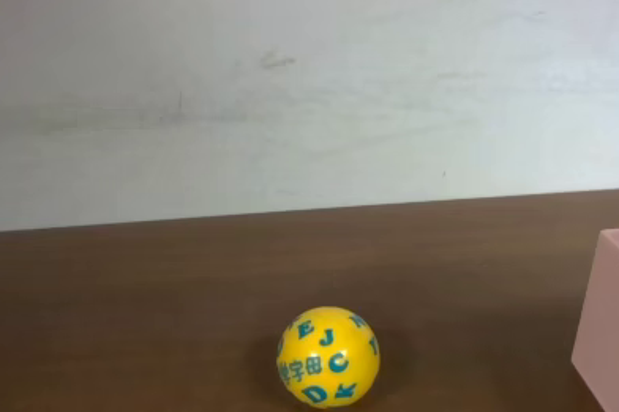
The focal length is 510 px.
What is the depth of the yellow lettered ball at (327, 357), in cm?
32.8
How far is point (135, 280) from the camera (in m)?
0.50
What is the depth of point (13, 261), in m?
0.55
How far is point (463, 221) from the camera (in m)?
0.57
